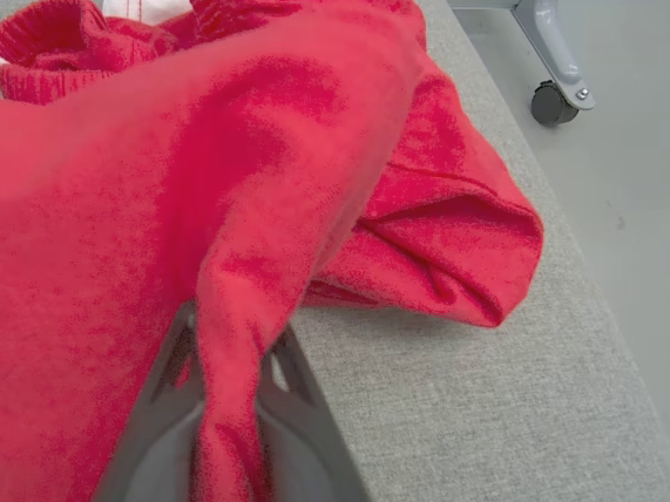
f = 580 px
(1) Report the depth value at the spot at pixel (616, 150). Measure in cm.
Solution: 99.4 cm
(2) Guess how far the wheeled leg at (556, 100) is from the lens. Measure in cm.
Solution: 93.7 cm
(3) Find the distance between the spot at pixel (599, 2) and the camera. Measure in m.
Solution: 1.218 m
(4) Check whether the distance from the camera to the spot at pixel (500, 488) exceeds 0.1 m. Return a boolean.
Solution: true
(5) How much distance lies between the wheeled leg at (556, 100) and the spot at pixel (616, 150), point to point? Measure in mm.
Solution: 137 mm
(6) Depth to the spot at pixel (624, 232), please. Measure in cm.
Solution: 89.9 cm
